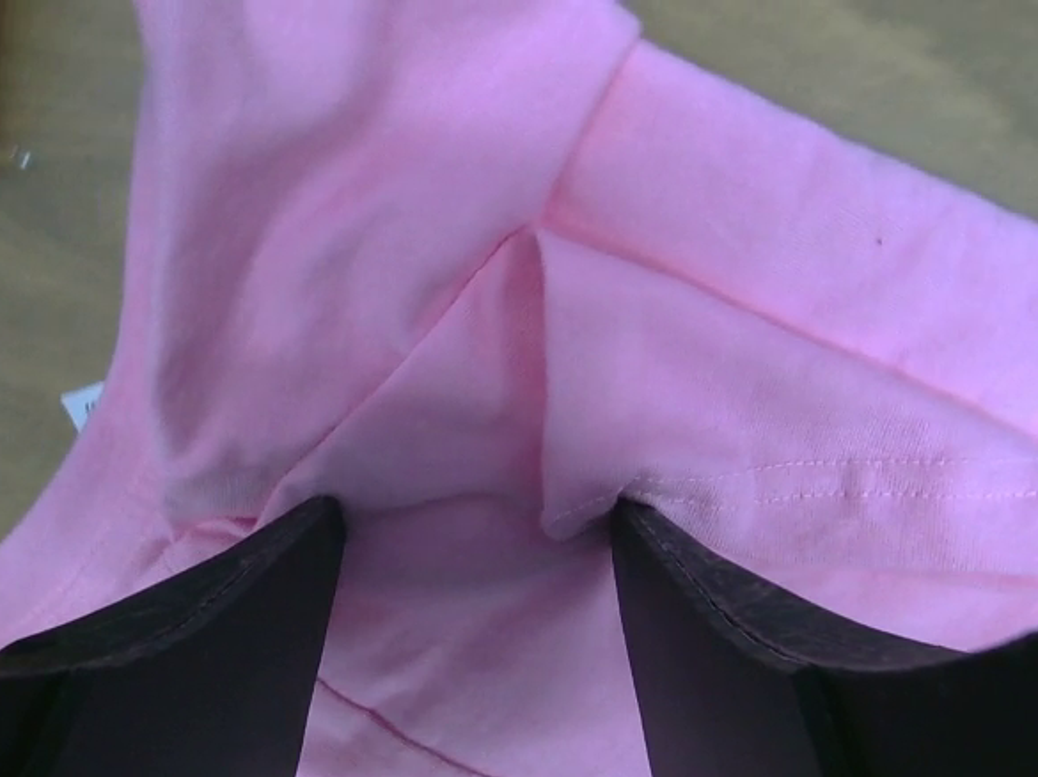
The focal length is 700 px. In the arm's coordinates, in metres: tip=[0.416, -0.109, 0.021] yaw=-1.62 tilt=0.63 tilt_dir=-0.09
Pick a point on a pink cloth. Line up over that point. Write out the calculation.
Pink cloth: at (485, 270)
Spot straight below the gripper: (476, 511)
Gap right in the image ≈ 0.002 m
Gap up in the image ≈ 0.051 m
Image right, in the arm's axes = (cos(yaw), sin(yaw)) = (cos(-1.62), sin(-1.62)) = (-0.049, -0.999)
Image up, in the arm's axes = (-sin(yaw), cos(yaw)) = (0.999, -0.049)
Move = gap right × image right + gap up × image up = 0.002 × (-0.049, -0.999) + 0.051 × (0.999, -0.049) = (0.051, -0.004) m
Goal = tip + move = (0.416, -0.109) + (0.051, -0.004) = (0.467, -0.113) m
Distance to move = √(0.051² + (-0.004)²) = 0.051 m
Lined up to begin with (within 0.02 m)? 0.051 ≥ 0.02, so no
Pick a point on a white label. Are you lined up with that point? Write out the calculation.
White label: at (82, 400)
Spot straight below the gripper: (476, 511)
Gap right in the image ≈ -0.083 m
Gap up in the image ≈ 0.025 m
Image right, in the arm's axes = (cos(yaw), sin(yaw)) = (cos(-1.62), sin(-1.62)) = (-0.049, -0.999)
Image up, in the arm's axes = (-sin(yaw), cos(yaw)) = (0.999, -0.049)
Move = gap right × image right + gap up × image up = -0.083 × (-0.049, -0.999) + 0.025 × (0.999, -0.049) = (0.029, 0.082) m
Goal = tip + move = (0.416, -0.109) + (0.029, 0.082) = (0.445, -0.027) m
Distance to move = √(0.029² + 0.082²) = 0.087 m
Lined up (within 0.02 m)? 0.087 ≥ 0.02, so no
